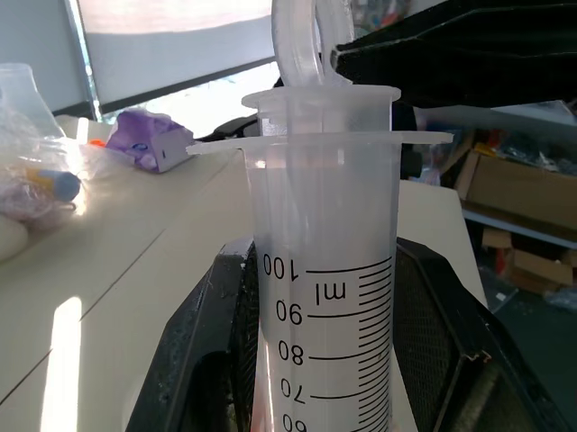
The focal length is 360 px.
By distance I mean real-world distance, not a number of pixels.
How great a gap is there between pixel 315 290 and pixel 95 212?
1.518 feet

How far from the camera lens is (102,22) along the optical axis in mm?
915

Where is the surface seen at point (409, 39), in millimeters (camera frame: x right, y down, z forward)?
(27, -41, 79)

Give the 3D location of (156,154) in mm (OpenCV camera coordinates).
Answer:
(-200, -98, 539)

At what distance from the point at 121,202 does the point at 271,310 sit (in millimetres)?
463

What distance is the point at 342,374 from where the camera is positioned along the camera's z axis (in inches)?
3.28

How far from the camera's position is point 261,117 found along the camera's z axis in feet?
0.269

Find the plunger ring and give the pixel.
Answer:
(297, 46)

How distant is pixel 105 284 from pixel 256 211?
13.40 inches

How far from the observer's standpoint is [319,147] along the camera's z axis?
0.073m

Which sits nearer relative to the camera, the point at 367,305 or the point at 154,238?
the point at 367,305

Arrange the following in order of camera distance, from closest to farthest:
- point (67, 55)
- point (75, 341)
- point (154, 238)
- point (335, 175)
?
point (335, 175) < point (75, 341) < point (154, 238) < point (67, 55)

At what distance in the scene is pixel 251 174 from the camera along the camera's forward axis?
84 millimetres

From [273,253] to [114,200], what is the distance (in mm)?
473

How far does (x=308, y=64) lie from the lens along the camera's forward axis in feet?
0.273

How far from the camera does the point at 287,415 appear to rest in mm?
91

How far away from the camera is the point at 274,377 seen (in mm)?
91

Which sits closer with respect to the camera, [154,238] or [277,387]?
[277,387]
